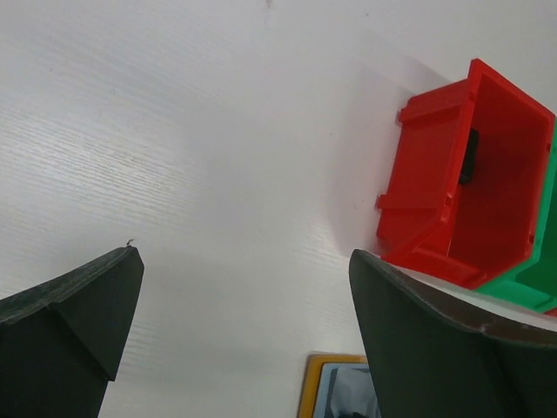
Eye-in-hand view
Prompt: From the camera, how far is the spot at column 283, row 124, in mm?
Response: 322 mm.

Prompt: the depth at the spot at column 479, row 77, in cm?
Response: 31.6 cm.

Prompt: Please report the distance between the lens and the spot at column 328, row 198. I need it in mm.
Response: 342 mm.

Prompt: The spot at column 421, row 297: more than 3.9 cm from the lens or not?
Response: Yes.

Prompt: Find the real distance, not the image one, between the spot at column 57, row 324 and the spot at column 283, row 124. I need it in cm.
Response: 26.3 cm.

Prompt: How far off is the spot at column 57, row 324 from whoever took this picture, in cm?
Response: 8.5 cm.

